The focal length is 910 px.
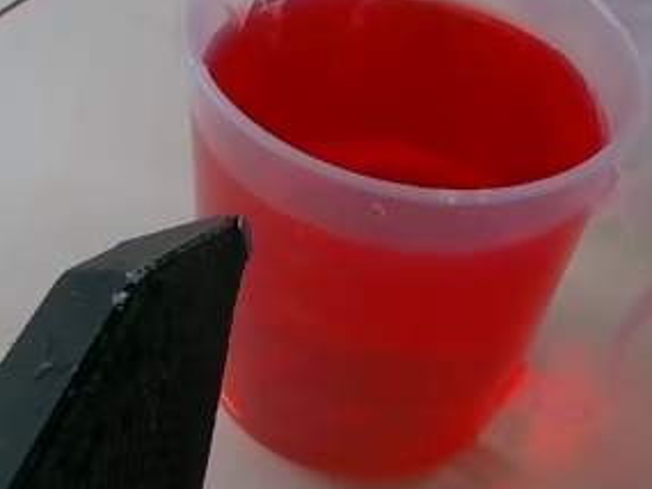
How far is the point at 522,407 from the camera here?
0.791ft

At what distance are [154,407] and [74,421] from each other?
12 mm

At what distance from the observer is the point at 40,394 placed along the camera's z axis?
68 millimetres

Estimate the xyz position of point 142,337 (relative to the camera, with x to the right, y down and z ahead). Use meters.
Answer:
(-0.015, 0.007, 0.077)

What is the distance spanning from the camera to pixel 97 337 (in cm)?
7.2

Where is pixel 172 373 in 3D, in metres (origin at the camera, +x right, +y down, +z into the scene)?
(-0.013, 0.011, 0.082)

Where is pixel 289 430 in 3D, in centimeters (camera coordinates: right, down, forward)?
(-0.7, 4.2, 21.2)

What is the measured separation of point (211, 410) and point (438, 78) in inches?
5.57

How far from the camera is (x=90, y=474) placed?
6.9 centimetres

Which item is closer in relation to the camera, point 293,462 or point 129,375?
point 129,375

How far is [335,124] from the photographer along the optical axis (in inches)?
8.62

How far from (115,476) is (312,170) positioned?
0.08m

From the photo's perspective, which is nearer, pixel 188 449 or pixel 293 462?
pixel 188 449

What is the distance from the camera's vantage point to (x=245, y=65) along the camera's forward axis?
196 mm

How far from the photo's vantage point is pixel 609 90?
0.612ft

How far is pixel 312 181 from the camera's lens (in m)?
0.15

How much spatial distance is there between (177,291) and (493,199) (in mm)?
76

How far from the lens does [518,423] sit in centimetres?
23.8

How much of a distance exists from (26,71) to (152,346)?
245 mm

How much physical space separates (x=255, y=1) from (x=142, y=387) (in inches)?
5.36
